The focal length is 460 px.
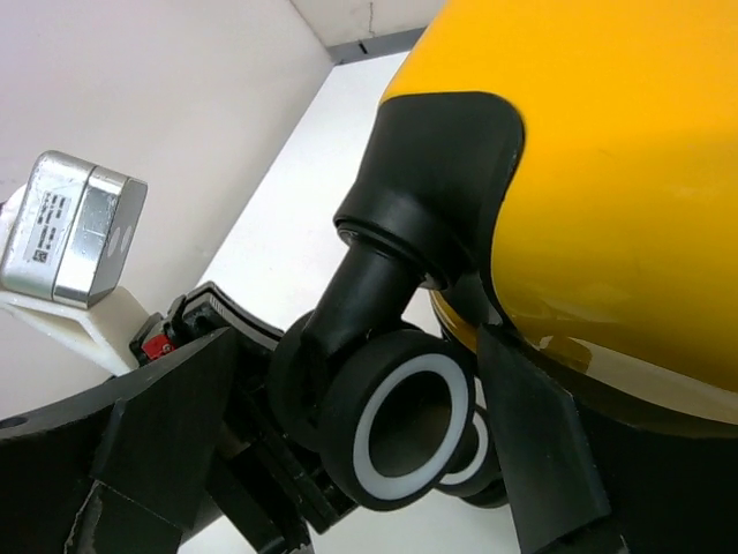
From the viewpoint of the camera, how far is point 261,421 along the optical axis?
0.510 ft

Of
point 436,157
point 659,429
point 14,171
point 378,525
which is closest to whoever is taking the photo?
point 659,429

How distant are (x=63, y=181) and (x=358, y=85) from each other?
566mm

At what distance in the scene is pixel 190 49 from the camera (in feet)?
1.935

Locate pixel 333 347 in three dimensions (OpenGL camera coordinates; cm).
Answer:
(-1.1, -1.9, -12.9)

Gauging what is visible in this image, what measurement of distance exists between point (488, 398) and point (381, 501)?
0.045m

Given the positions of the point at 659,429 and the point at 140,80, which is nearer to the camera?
the point at 659,429

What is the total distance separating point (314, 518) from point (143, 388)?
0.332ft

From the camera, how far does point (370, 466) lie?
0.403 feet

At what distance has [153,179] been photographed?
58.5cm

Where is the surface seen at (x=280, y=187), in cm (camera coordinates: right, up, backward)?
(-12.3, 12.6, -61.8)

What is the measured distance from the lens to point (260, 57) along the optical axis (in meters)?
0.659

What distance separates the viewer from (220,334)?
0.465 feet

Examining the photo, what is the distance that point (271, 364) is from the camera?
153mm

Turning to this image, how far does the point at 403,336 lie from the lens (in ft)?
0.413

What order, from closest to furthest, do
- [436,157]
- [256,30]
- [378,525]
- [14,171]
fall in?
[436,157] < [378,525] < [14,171] < [256,30]

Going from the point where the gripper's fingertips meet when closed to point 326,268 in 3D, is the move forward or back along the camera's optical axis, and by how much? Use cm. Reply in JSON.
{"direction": "forward", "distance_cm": 32.7}

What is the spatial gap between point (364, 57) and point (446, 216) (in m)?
0.652

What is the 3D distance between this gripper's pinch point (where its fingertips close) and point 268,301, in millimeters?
372

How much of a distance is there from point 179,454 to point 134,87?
576 mm

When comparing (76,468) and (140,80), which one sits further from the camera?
(140,80)

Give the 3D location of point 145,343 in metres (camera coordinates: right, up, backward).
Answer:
(-0.072, -0.020, -0.145)

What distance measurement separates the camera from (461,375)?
13.5cm

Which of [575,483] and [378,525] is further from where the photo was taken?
[378,525]

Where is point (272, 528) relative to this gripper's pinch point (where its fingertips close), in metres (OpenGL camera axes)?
(-0.029, -0.066, -0.006)

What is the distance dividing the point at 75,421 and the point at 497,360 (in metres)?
0.102

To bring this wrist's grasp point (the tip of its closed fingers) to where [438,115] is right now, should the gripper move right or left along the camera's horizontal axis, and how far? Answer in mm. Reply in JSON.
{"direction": "right", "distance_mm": 22}
